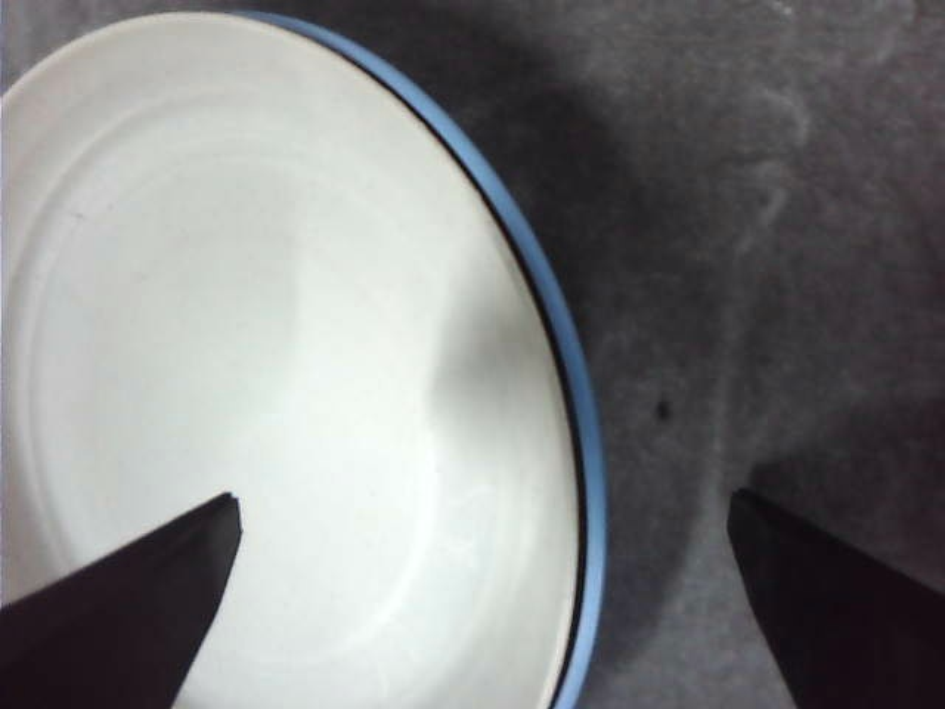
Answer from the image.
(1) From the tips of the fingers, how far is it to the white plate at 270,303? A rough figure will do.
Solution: 9 cm from the fingertips.
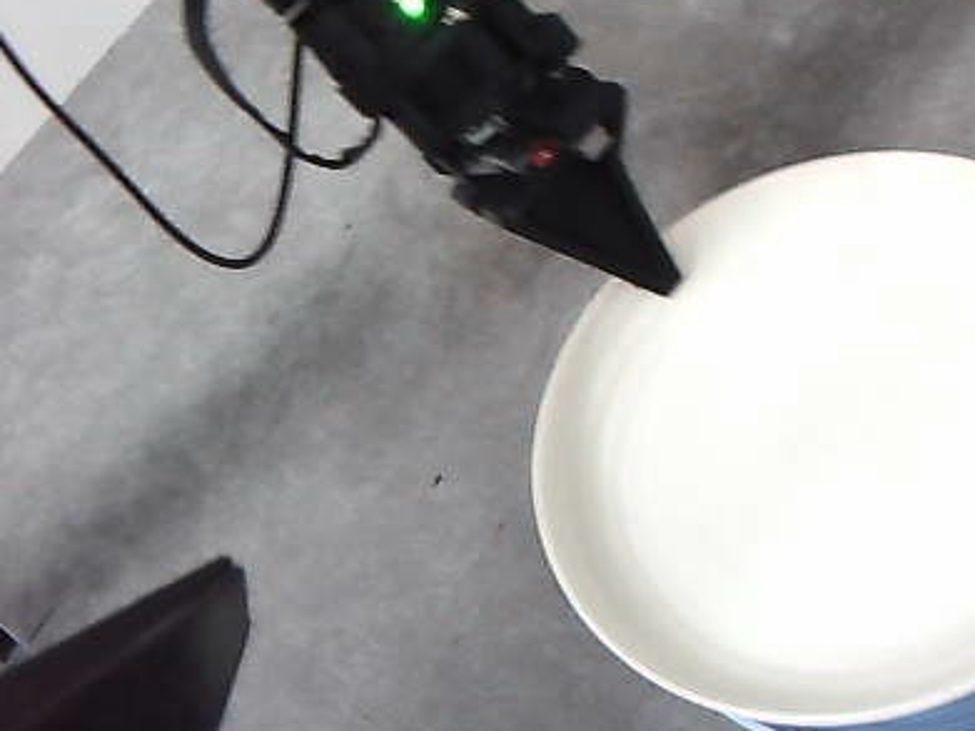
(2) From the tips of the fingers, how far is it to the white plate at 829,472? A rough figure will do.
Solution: 26 cm from the fingertips.
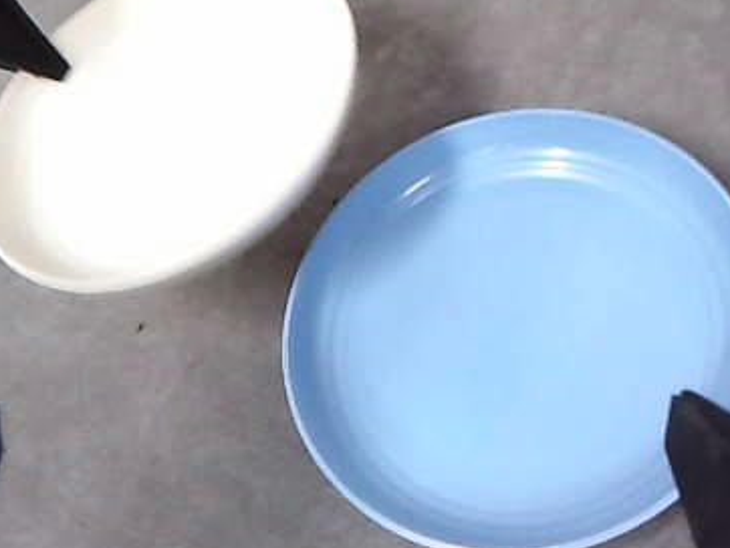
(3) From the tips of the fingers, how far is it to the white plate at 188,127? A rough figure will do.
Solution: 33 cm from the fingertips.
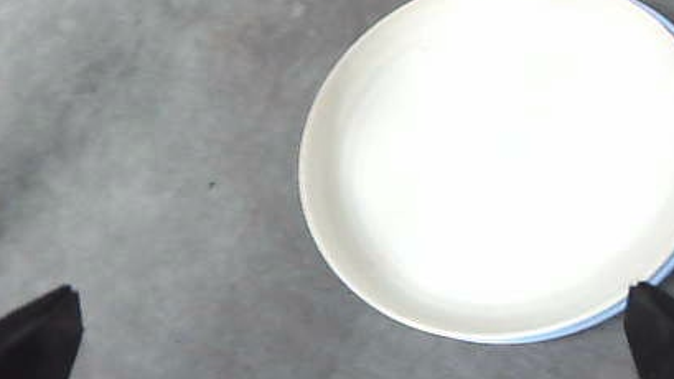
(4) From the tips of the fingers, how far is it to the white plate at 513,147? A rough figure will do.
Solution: 29 cm from the fingertips.
